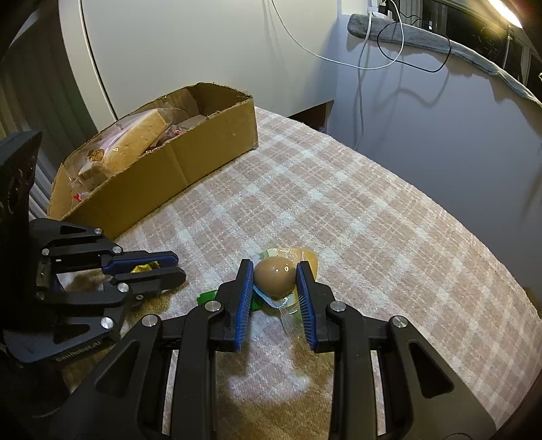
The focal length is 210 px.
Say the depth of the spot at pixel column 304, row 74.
The distance from the camera to the spot at pixel column 304, row 74 is 48.2 centimetres.
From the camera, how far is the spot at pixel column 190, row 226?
In this image, the depth of the spot at pixel column 190, row 226 is roughly 17.8 centimetres.
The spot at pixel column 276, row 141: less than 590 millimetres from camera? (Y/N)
Y
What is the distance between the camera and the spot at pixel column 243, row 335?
Measured from the camera, the spot at pixel column 243, row 335 is 7.5 centimetres away.
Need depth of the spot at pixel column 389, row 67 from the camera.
The z-distance from the camera to the spot at pixel column 389, row 67 is 39.8 centimetres.
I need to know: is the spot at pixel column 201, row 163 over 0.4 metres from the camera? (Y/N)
N
